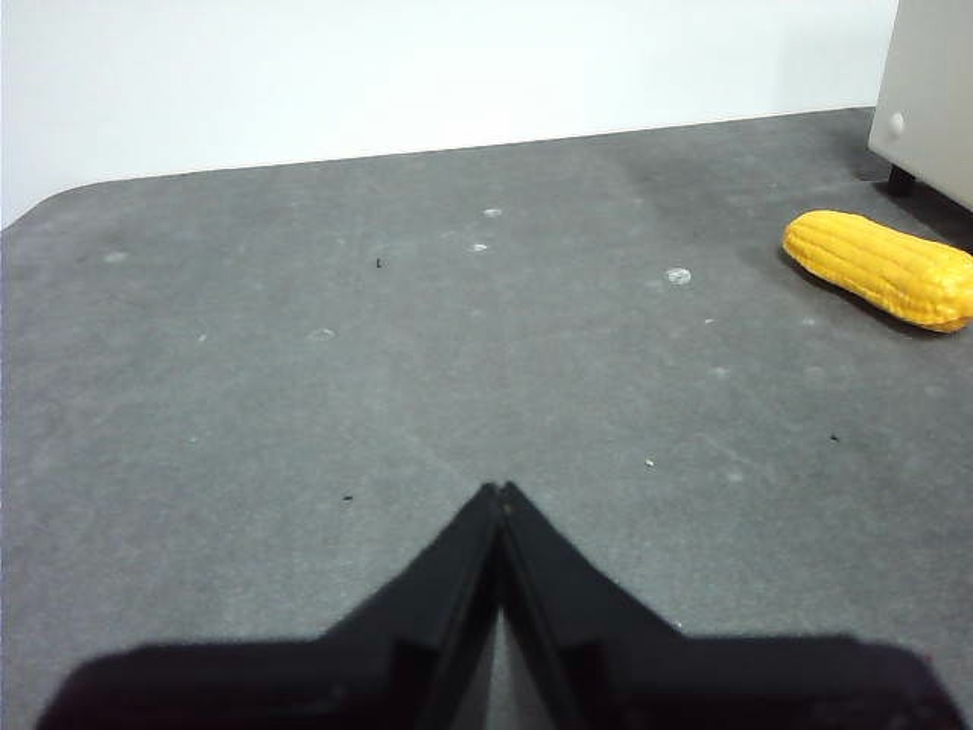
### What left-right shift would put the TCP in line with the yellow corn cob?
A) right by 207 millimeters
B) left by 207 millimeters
A

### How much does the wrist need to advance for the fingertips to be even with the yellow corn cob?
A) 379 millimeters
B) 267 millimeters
B

